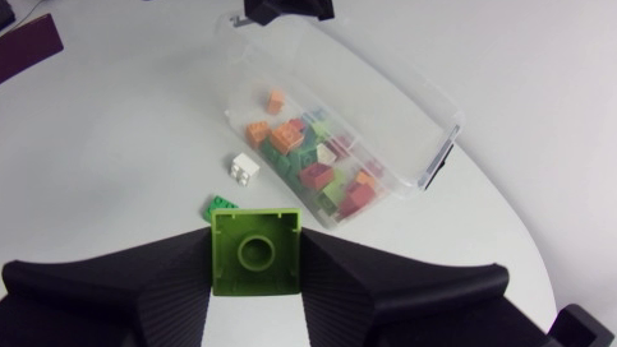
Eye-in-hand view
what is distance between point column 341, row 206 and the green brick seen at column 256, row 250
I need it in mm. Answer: Approximately 240mm.
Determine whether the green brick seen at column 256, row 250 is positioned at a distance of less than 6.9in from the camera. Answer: Yes
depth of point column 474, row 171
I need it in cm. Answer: Approximately 56.6cm.
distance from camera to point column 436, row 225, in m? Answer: Somewhere near 0.453m.
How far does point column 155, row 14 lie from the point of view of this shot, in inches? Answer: Its depth is about 21.2in.
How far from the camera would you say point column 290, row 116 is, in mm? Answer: Maybe 301mm.
